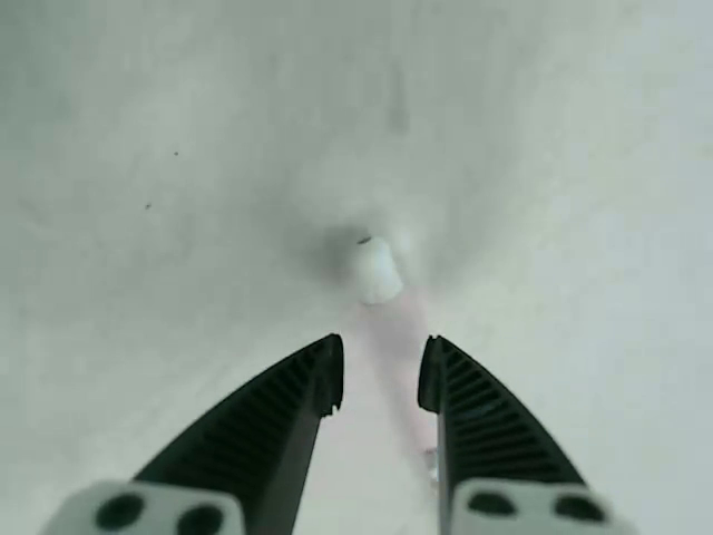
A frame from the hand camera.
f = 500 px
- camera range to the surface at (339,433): 7.8 inches
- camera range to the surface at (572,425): 7.8 inches
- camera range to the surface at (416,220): 6.3 inches
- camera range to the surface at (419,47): 5.4 inches
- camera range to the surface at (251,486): 3.5 inches
